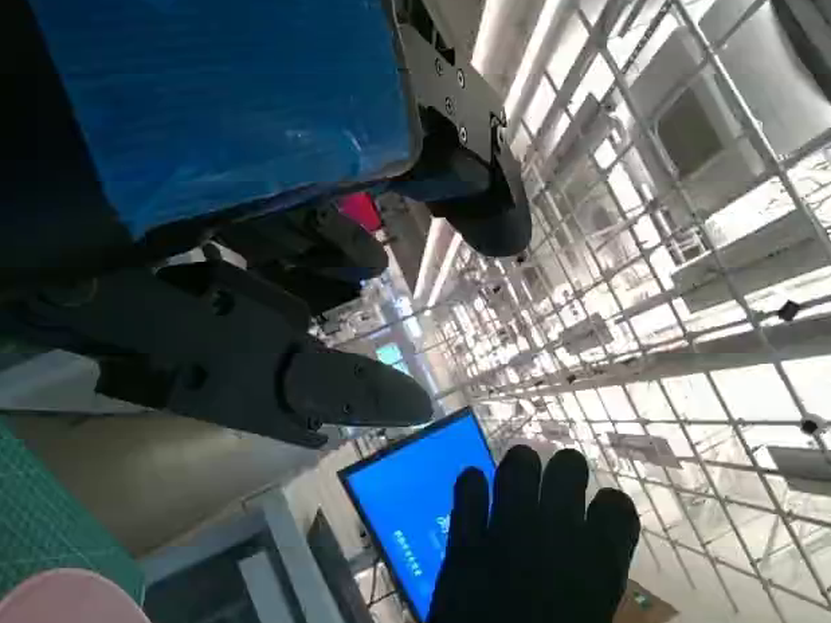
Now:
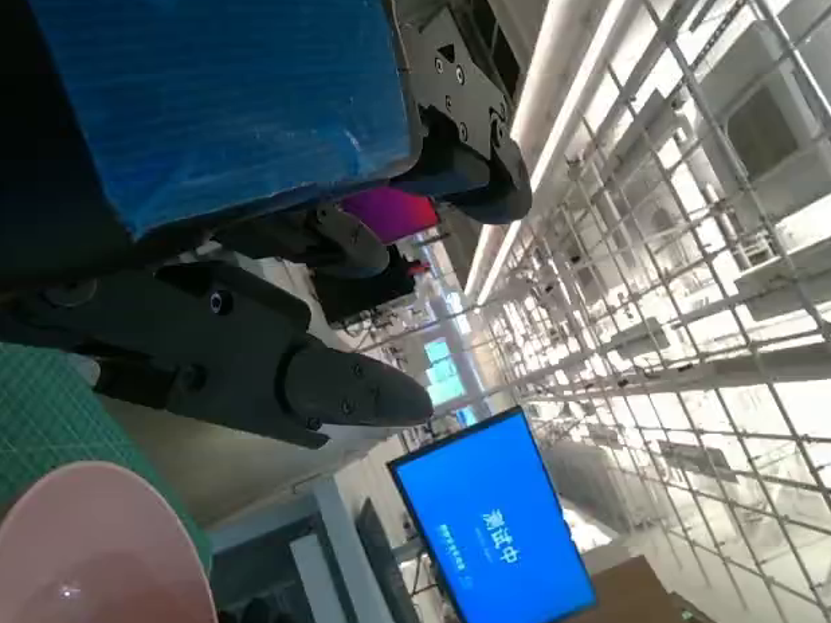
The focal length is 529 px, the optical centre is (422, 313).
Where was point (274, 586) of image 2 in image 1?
[225, 608]
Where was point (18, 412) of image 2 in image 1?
out of view
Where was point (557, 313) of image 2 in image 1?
[506, 313]
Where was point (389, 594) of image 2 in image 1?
[346, 608]
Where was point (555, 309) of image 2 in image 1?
[503, 309]
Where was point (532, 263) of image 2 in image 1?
[479, 265]
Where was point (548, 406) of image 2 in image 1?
[500, 404]
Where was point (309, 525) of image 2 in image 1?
[258, 543]
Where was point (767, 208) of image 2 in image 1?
[697, 205]
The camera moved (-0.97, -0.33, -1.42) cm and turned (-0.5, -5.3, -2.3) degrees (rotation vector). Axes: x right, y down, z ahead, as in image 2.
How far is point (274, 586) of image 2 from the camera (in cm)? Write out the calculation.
Match in image 1: (225, 608)
Lens distortion: small
With the camera's turn undone = (225, 608) rotated by (0.5, 5.3, 2.3) degrees = (269, 586)
Shift in x = 269 - 274 = -5 px, too small to triangulate
Depth by eye ≈ 95.8 cm
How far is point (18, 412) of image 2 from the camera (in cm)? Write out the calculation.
Match in image 1: out of view, so can't triangulate
Depth by eye ≈ 37.8 cm
